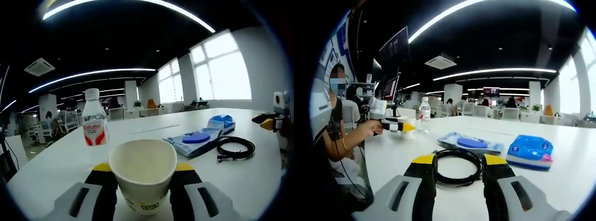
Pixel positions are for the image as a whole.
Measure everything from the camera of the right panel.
The distance between the lens and the spot at pixel (436, 120) is 34.5 in.
The spot at pixel (455, 157) appears at a camera distance of 9.8 in.
The picture puts the spot at pixel (456, 166) at a depth of 8.2 in.
The estimated depth of the spot at pixel (447, 169) from the camera is 7.6 in.
The spot at pixel (535, 151) has a depth from the camera of 6.7 in.
The nearer to the camera, of the spot at pixel (502, 37) and the spot at pixel (384, 125), is the spot at pixel (384, 125).
As the crow flies, the spot at pixel (436, 120) to the spot at pixel (502, 37) is 107.7 in.
